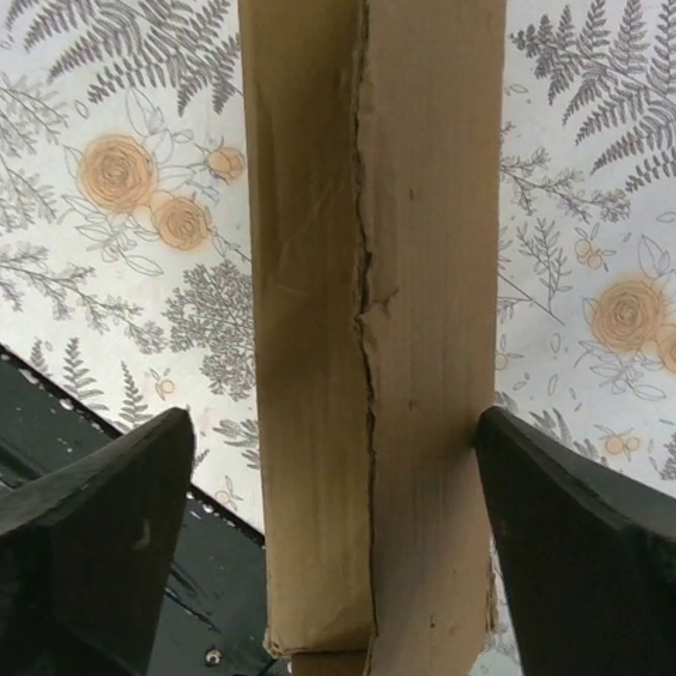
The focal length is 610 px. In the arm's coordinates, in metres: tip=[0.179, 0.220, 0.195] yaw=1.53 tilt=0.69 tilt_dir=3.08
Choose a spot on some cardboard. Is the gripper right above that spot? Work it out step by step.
Cardboard: at (369, 71)
Spot straight below the gripper: (333, 419)
Error right in the picture ≈ 0.006 m
Error up in the picture ≈ 0.071 m
Picture right, in the arm's axes = (cos(yaw), sin(yaw)) = (cos(1.53), sin(1.53)) = (0.041, 0.999)
Picture up, in the arm's axes = (-sin(yaw), cos(yaw)) = (-0.999, 0.041)
Move = error right × picture right + error up × picture up = 0.006 × (0.041, 0.999) + 0.071 × (-0.999, 0.041) = (-0.071, 0.009) m
New position = tip + move = (0.179, 0.220) + (-0.071, 0.009) = (0.108, 0.229) m
Length of the move = √((-0.071)² + 0.009²) = 0.072 m
Lined up (within 0.02 m)? 0.072 ≥ 0.02, so no
